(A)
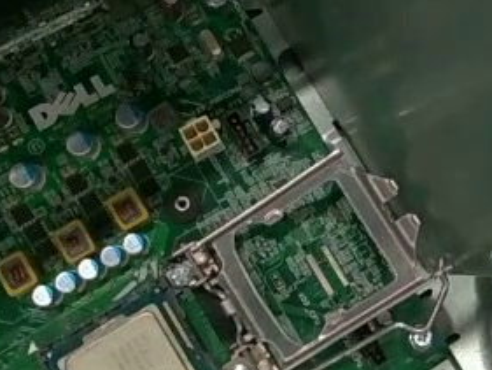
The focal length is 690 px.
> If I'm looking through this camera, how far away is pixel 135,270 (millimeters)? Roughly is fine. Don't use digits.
Two hundred twenty-six millimetres
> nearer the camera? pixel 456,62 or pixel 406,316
Pixel 456,62
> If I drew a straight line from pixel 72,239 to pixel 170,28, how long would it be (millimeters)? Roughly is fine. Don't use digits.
Seventy-five millimetres
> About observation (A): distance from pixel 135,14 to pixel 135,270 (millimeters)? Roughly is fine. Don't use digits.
Eighty-four millimetres
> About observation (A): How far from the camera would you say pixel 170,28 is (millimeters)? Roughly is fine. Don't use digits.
Two hundred thirty-seven millimetres
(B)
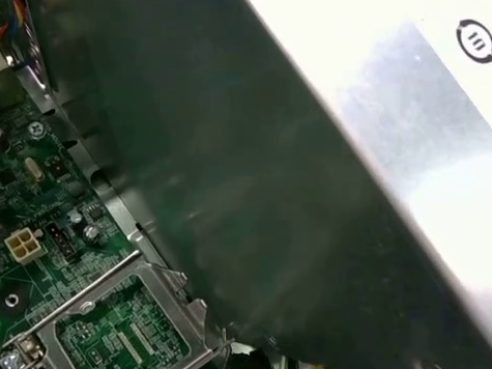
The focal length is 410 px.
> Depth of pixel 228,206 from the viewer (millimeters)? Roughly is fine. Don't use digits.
Eighty-five millimetres
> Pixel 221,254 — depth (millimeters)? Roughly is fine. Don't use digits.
One hundred eight millimetres
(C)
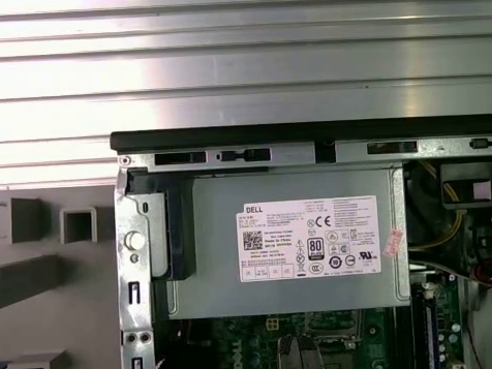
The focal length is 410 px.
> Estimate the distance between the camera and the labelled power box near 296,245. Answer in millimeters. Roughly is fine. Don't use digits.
Two hundred twenty-one millimetres
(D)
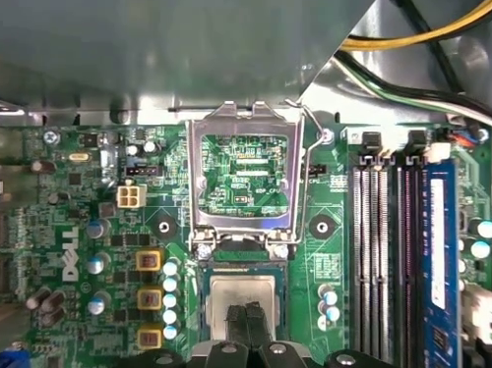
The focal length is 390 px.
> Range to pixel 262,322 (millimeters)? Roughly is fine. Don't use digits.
One hundred forty-four millimetres
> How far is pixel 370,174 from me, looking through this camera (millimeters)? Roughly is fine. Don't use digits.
One hundred eighty-four millimetres
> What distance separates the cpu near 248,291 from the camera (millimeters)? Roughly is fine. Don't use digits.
One hundred eighty-three millimetres
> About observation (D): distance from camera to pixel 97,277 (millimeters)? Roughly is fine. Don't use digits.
One hundred eighty-seven millimetres
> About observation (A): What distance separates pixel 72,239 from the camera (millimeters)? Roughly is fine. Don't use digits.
Two hundred twenty-two millimetres
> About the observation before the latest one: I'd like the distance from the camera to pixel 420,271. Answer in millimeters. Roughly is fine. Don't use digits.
Three hundred fifty-four millimetres
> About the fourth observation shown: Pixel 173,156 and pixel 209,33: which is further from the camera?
Pixel 173,156
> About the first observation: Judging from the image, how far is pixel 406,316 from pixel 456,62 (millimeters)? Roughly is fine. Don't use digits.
One hundred twenty-two millimetres
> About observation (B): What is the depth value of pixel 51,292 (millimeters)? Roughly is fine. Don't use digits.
One hundred fifty-seven millimetres
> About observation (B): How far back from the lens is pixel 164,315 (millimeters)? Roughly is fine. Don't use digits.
One hundred sixty-seven millimetres
